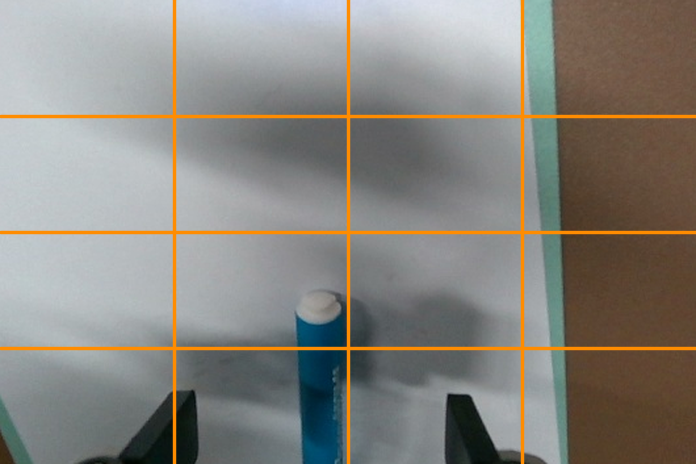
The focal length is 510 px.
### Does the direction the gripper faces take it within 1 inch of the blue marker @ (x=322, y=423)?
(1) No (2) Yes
2

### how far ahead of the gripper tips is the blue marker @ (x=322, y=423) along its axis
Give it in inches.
0.6 inches.

